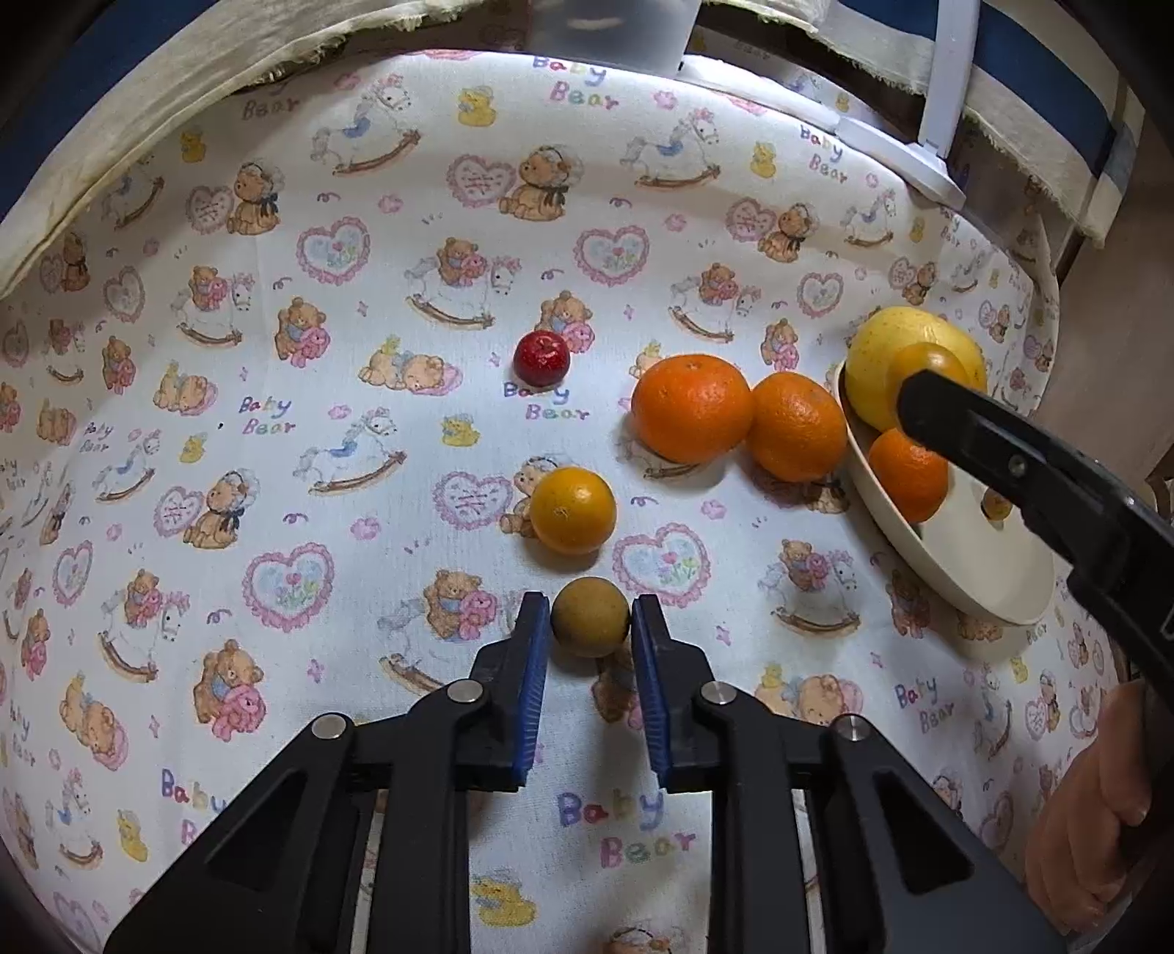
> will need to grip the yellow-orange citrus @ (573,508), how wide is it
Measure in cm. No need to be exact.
3 centimeters
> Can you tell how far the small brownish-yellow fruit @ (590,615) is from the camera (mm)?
118 millimeters
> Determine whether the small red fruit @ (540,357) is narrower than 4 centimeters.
yes
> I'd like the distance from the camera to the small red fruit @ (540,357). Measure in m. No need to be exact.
0.19 meters
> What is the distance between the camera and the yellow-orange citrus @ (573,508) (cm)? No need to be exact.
14 centimeters
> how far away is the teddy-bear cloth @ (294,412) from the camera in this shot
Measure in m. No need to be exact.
0.17 meters
